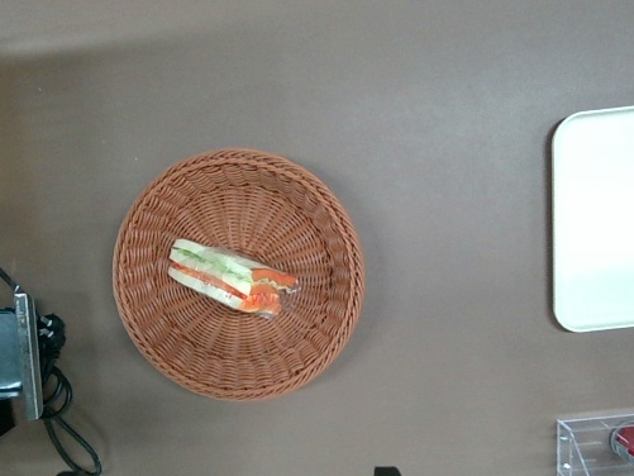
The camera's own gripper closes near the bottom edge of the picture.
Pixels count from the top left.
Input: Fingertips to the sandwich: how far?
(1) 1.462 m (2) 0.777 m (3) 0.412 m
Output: (3) 0.412 m
